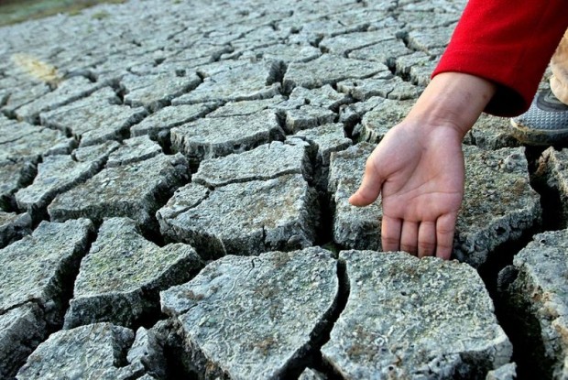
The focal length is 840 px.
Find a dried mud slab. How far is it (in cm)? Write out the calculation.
Pixel: (243, 216)
Opposite edges: (158, 222), (316, 212)
Apparent size = √((316 − 158)² + (222 − 212)²) = 158 px
Actual size ≈ 14.5 cm
Distance = focal length × actual size ÷ apparent size = 840 × 14.5 ÷ 158 = 77.1 cm
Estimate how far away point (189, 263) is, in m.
0.722
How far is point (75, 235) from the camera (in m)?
0.806
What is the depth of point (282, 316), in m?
0.630
